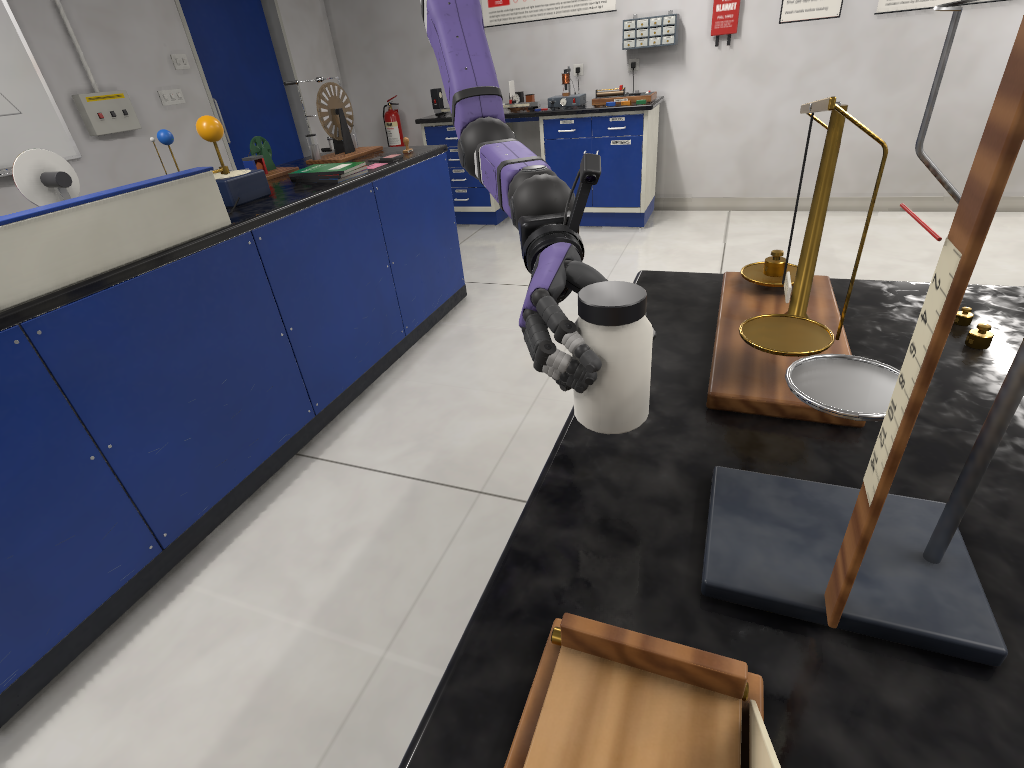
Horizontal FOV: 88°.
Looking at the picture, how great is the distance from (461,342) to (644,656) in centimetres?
257.8

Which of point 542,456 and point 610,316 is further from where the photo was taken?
point 542,456

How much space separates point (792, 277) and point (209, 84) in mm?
4672

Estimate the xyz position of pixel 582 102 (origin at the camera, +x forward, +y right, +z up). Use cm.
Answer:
(412.8, 54.7, 218.5)

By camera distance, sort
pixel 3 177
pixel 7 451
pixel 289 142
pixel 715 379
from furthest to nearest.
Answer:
pixel 289 142
pixel 3 177
pixel 7 451
pixel 715 379

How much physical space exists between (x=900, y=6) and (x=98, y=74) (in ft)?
16.74

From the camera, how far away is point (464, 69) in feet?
2.84

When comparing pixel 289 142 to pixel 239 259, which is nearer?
pixel 239 259

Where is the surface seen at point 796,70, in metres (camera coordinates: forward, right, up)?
(3.867, 2.069, 2.279)

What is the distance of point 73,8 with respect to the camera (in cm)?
306.0

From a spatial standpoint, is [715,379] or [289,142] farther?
[289,142]

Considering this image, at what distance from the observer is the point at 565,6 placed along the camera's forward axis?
4.17 metres

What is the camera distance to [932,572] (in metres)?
0.42

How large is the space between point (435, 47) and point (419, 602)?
4.417 ft

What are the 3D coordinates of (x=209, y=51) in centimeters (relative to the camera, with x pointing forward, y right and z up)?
(398.9, -226.9, 249.4)

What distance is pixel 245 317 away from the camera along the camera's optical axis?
1833 millimetres

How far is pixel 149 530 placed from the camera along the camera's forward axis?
5.252 feet

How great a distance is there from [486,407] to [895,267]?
269.2 centimetres

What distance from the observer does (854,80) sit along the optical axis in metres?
3.78

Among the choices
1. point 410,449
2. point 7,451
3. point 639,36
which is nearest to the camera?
point 7,451

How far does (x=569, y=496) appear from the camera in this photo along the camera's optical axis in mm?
555

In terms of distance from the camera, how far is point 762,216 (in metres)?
4.29

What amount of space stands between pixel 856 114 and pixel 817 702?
15.519 ft
